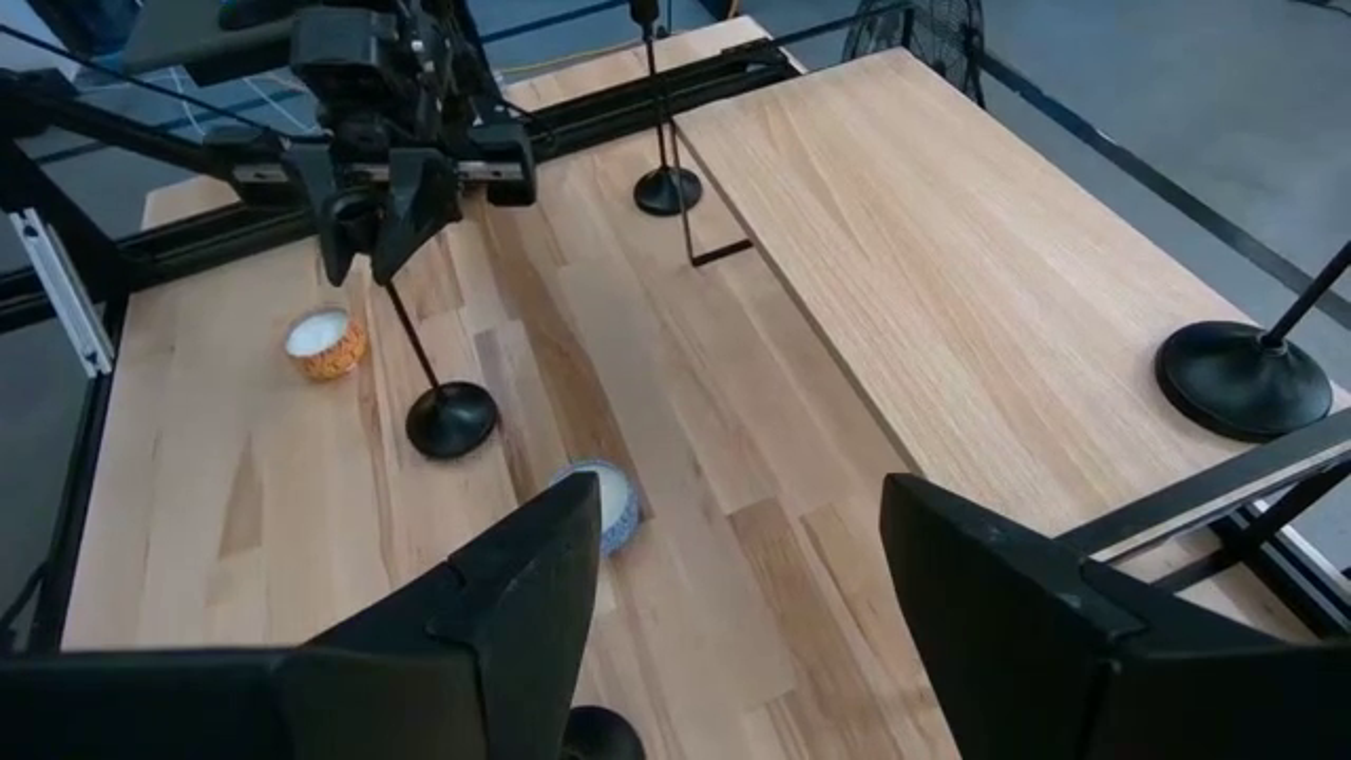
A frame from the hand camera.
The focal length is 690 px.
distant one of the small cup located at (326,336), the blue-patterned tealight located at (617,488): the small cup
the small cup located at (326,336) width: 0.065 metres
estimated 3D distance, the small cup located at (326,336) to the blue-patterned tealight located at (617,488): 0.303 metres
